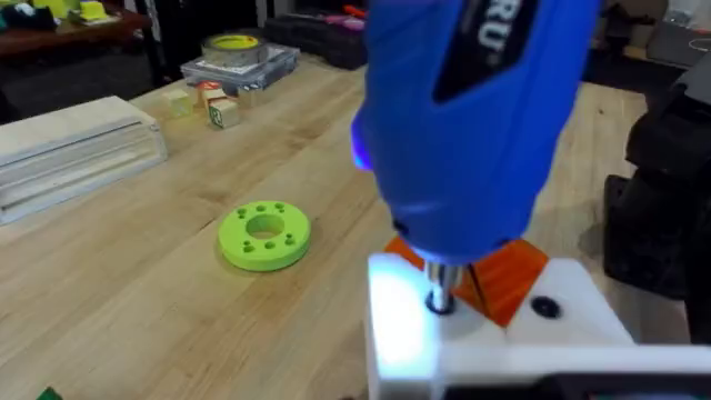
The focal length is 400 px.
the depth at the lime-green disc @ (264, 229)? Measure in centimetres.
42

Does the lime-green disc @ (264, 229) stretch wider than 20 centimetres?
No

